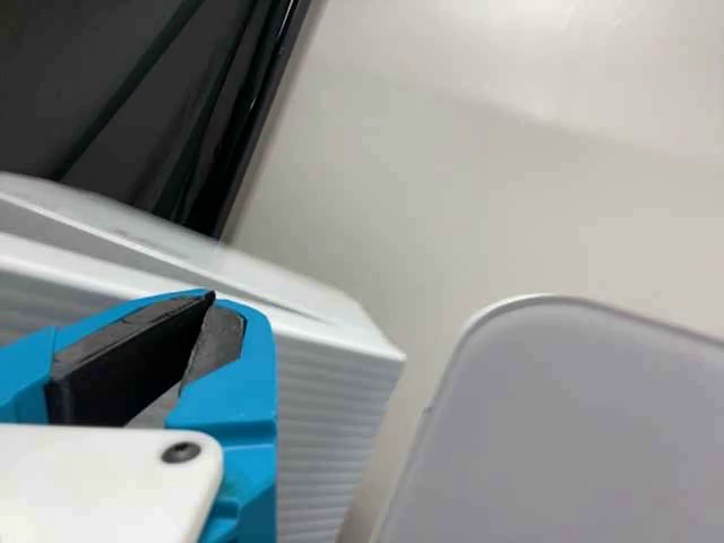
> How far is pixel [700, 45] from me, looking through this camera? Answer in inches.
28.8
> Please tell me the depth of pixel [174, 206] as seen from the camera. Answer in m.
1.048
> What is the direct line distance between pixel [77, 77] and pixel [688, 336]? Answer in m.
0.870
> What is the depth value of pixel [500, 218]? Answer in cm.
79.6
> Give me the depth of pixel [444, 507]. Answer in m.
0.215
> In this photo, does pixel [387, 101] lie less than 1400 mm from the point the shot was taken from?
yes
